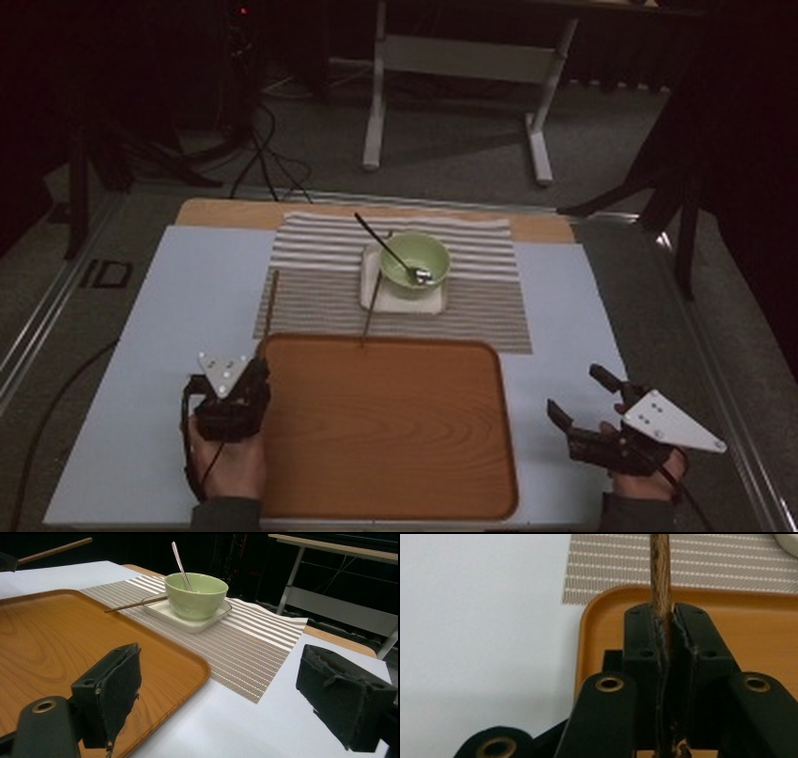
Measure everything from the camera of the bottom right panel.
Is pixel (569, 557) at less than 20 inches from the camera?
Yes

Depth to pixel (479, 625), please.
20.0 centimetres

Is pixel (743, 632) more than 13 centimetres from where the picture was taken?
Yes

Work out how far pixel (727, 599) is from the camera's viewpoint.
20.8 centimetres

